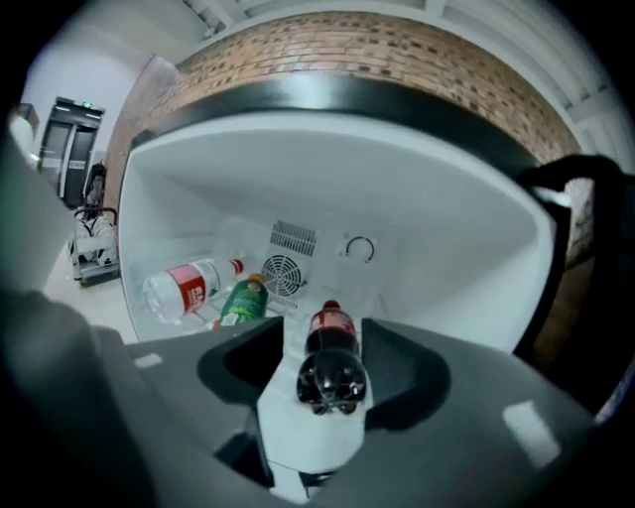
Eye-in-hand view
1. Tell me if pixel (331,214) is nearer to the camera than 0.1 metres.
no
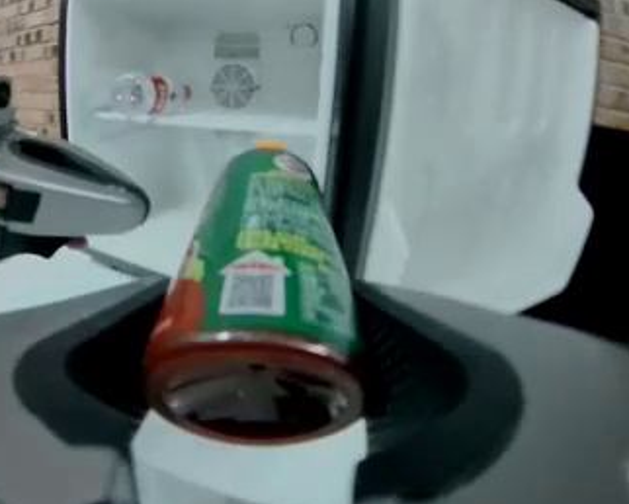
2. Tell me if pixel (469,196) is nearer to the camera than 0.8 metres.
yes
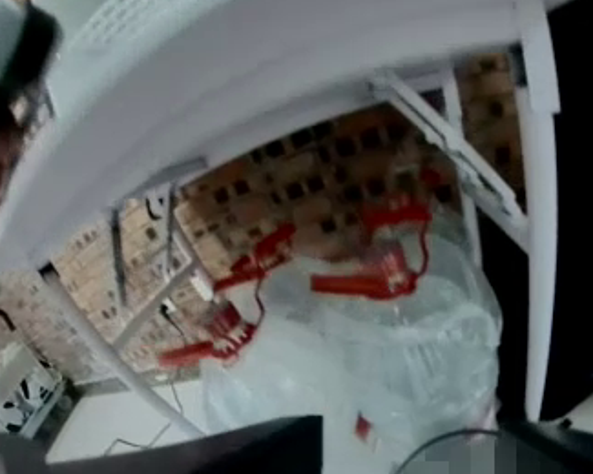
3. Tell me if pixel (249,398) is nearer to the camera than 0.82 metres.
yes
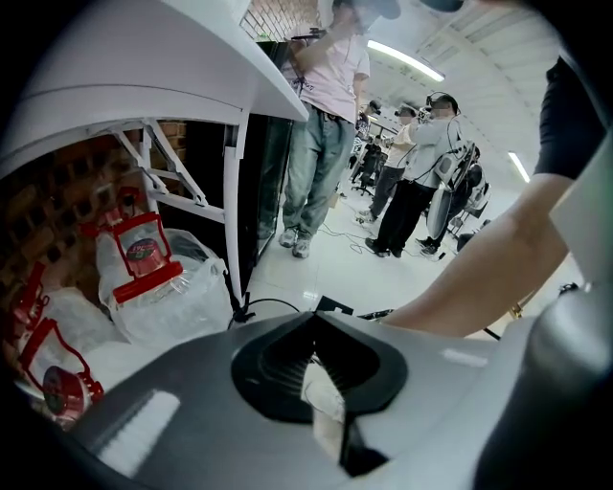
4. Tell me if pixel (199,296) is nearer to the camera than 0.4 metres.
yes
